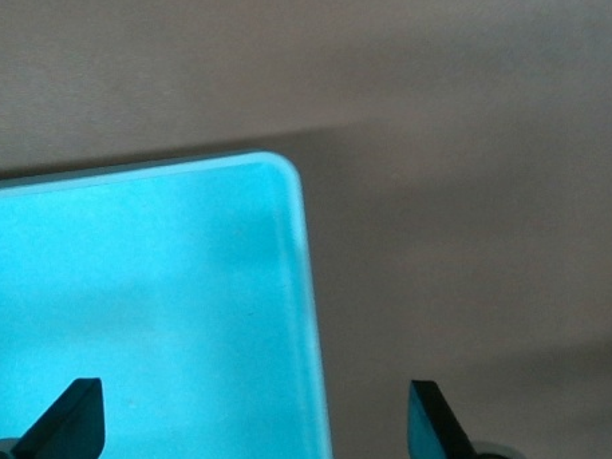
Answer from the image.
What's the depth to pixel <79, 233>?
303mm.
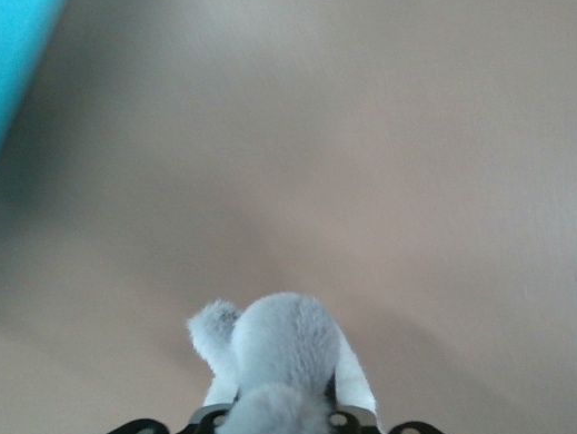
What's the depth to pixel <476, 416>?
227mm.
